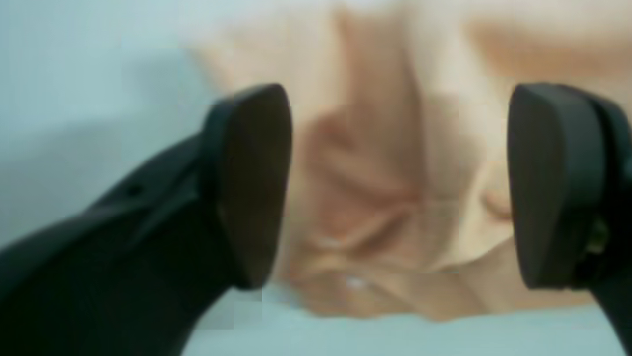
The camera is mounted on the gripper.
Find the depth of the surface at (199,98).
about 21.6 centimeters
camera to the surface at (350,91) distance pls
about 18.6 centimeters
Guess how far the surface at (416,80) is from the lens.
about 17.2 centimeters
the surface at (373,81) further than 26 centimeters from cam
no
